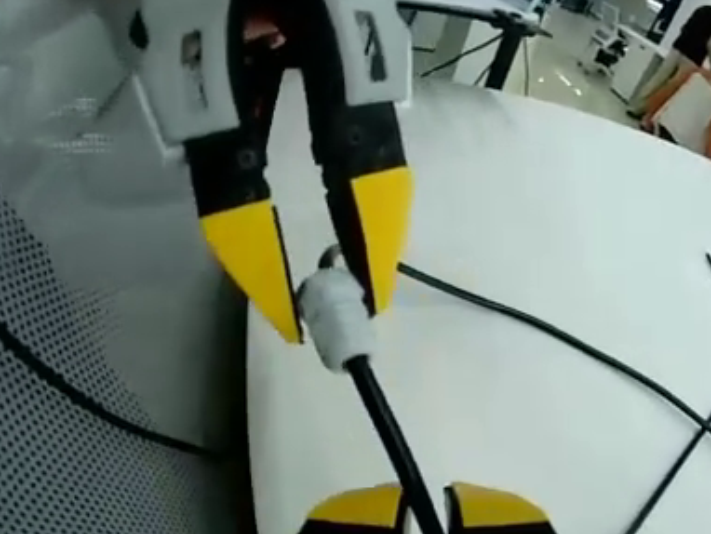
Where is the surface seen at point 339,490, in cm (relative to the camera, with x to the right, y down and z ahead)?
(-1.3, 11.6, 18.4)

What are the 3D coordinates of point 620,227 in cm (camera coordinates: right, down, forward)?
(29.5, -5.3, 37.1)

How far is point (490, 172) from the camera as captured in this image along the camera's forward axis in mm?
394

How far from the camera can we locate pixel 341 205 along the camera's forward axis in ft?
0.429

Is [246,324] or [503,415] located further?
[246,324]

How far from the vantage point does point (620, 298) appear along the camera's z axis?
297 mm

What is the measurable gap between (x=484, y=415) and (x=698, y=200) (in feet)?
2.028

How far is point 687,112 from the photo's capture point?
5.952 ft

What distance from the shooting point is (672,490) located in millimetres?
180

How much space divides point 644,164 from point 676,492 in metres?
0.541

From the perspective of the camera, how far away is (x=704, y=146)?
1746 millimetres

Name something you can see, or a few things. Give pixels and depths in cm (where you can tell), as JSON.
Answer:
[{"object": "gland", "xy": [332, 311], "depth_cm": 12.2}, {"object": "black cable", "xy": [393, 430]}]

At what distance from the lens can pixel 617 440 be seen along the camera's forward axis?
0.208 m

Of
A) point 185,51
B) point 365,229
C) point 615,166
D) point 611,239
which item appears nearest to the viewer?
point 185,51

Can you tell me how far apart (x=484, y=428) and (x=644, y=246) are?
31.3 cm

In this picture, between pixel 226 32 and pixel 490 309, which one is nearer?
pixel 226 32

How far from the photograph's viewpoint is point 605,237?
0.353 metres

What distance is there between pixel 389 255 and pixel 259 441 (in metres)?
0.136
